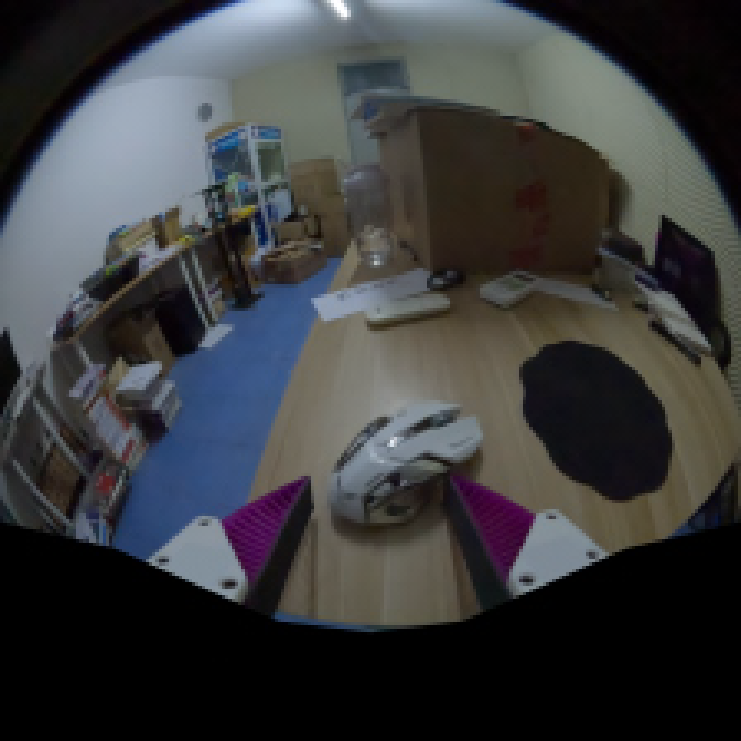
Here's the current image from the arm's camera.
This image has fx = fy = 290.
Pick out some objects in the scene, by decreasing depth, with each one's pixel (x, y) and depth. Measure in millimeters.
1. large cardboard box: [332, 223]; 2884 mm
2. large cardboard box: [315, 186]; 2656 mm
3. large cardboard box: [292, 262]; 2442 mm
4. white paper sheet: [213, 335]; 2022 mm
5. large cardboard box: [133, 335]; 1415 mm
6. book stack: [147, 395]; 1113 mm
7. clear plastic jar: [368, 206]; 498 mm
8. white paper sheet: [348, 302]; 450 mm
9. white paper sheet: [560, 289]; 428 mm
10. white calculator: [507, 289]; 398 mm
11. large cardboard box: [471, 190]; 390 mm
12. white power strip: [418, 305]; 389 mm

